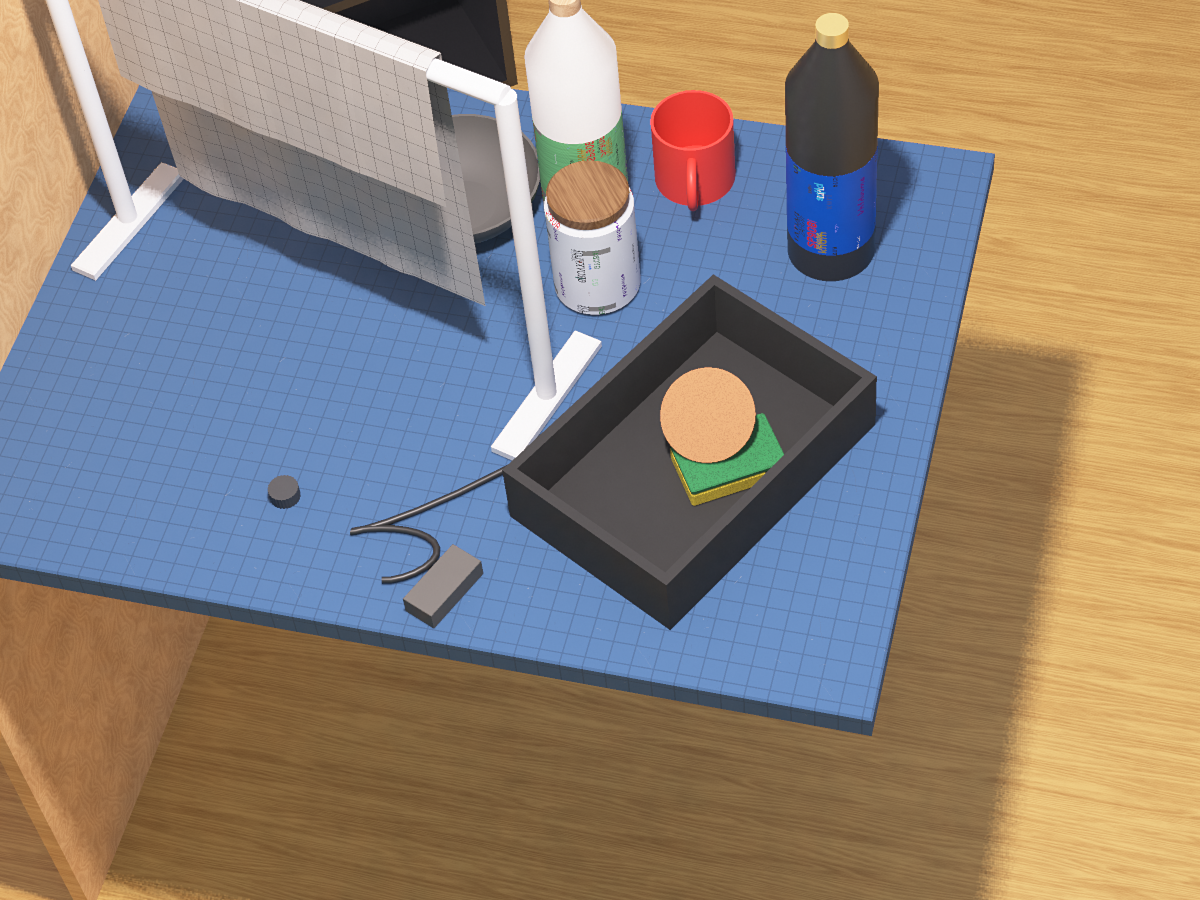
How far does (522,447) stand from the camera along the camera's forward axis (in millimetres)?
2436

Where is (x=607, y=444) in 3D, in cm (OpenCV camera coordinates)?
(0.7, -0.5, 244.2)

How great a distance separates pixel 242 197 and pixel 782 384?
56.9 cm

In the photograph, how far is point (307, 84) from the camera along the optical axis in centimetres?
226.1

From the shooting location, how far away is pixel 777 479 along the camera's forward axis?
232.4 centimetres

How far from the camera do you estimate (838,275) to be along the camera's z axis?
253.9 cm

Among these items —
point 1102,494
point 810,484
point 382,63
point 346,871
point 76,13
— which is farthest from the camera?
point 1102,494

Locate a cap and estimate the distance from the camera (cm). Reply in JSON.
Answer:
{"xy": [284, 492], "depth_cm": 242.0}

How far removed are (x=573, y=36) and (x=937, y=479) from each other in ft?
3.682

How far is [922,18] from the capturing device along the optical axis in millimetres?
3815

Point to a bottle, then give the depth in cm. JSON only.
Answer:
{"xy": [831, 156], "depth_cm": 239.9}

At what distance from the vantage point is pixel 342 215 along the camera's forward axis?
2.460 metres

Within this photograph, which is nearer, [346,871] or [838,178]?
[838,178]

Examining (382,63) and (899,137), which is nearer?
(382,63)

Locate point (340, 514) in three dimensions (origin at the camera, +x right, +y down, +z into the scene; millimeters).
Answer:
(-246, 61, 2419)

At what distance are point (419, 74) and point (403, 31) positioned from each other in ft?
5.656

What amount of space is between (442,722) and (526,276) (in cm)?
97.7

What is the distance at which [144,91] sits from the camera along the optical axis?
109.13 inches

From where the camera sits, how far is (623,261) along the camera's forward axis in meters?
2.488
